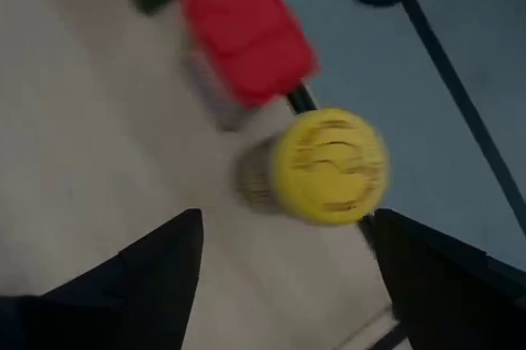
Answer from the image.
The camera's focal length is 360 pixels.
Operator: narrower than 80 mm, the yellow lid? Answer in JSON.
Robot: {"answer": true}
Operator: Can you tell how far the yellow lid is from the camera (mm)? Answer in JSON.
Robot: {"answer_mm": 142}
